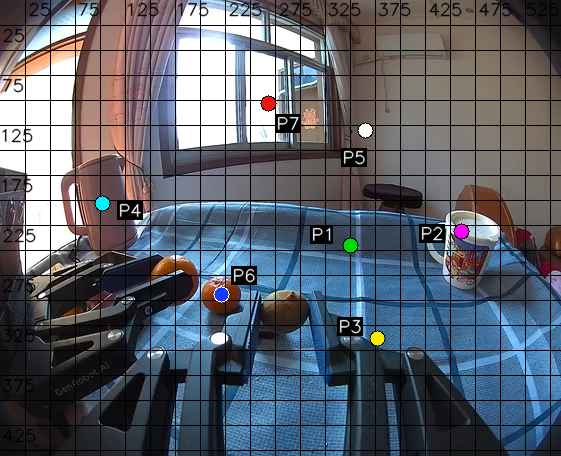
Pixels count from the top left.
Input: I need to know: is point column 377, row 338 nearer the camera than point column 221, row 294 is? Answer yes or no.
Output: Yes.
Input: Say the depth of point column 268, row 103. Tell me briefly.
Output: Maybe 153.0 cm.
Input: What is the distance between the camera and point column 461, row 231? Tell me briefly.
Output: Roughly 21.7 cm.
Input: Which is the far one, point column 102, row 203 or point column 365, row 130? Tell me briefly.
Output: It would be point column 365, row 130.
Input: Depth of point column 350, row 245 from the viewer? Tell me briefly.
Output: I'd estimate 35.7 cm.
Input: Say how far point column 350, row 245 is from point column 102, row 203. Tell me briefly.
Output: Looks like 54.6 cm.
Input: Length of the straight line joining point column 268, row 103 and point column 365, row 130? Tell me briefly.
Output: Roughly 125.4 cm.
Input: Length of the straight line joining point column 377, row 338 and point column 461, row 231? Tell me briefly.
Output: Roughly 18.6 cm.
